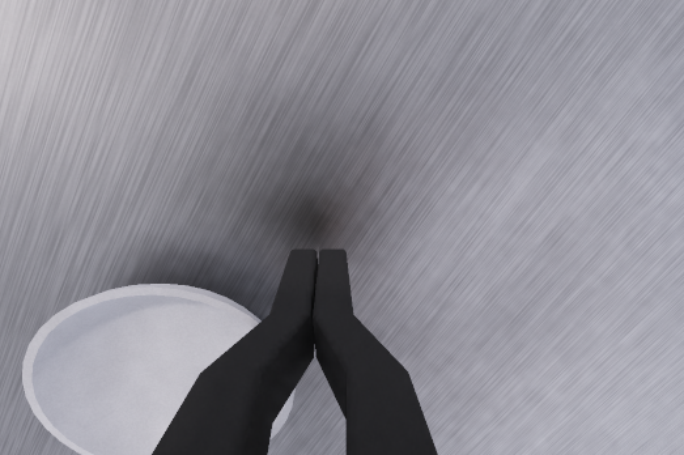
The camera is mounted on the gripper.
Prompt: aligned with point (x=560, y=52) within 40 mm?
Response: no

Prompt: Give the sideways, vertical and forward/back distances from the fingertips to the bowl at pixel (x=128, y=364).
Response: 83 mm to the left, 49 mm down, 1 mm back

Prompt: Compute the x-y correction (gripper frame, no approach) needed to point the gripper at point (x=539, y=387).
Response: 114 mm to the right, 95 mm down

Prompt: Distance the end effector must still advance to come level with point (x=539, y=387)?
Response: 16 mm

